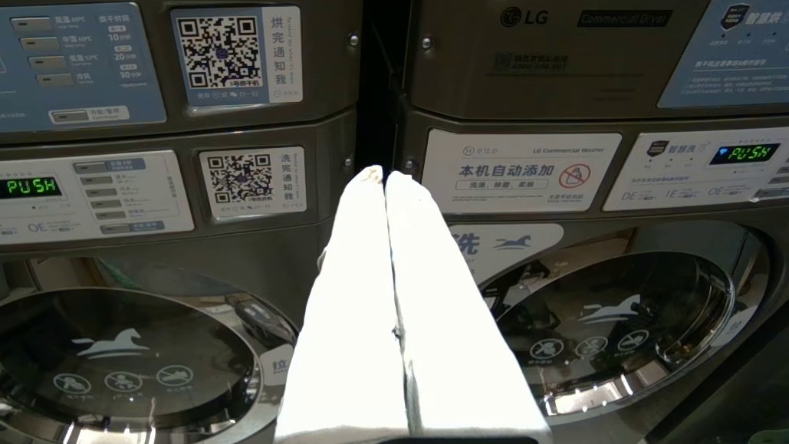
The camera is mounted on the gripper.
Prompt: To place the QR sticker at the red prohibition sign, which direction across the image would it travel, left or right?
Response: right

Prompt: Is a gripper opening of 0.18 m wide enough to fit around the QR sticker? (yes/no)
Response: yes

